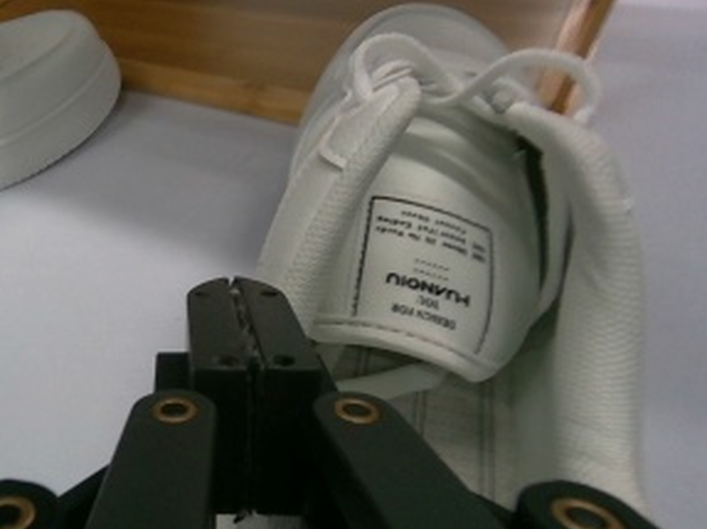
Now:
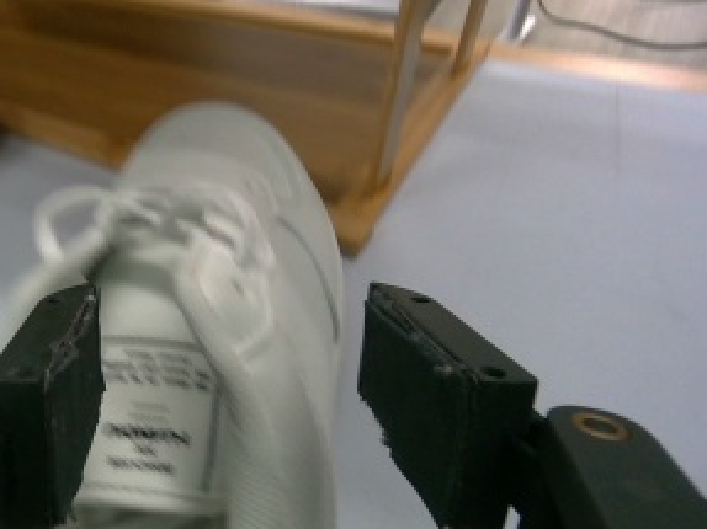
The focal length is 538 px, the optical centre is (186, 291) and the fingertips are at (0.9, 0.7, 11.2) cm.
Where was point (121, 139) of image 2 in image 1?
[256, 82]
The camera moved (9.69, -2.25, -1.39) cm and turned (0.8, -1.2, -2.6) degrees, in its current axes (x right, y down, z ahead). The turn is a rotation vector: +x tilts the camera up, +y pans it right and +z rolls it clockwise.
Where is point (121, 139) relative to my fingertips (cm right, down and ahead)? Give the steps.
Same point in image 1: (256, 82)
Lens distortion: small
Corrected for the turn = (256, 82) rotated by (-0.8, 1.2, 2.6) degrees = (276, 94)
Shift in x = 276 - 121 = 155 px
Pixels from centre = 276 - 186 = 90 px
Depth = (focal length * move right - pixels from centre * move ahead) / shift = (538 * 9.69 - 90 * (-1.39)) / 155 = (5213.22 - (-125.1)) / 155 = 5338.32 / 155 = 34.4 cm
Right of the camera ~ -4.1 cm
Down from the camera ~ -9.9 cm
Offset = (right, down, depth) - fingertips = (-4.1, -9.9, 34.4) - (0.9, 0.7, 11.2) = (-5.0, -10.6, 23.2) cm
If I closed now, would that point be between the fingertips? no
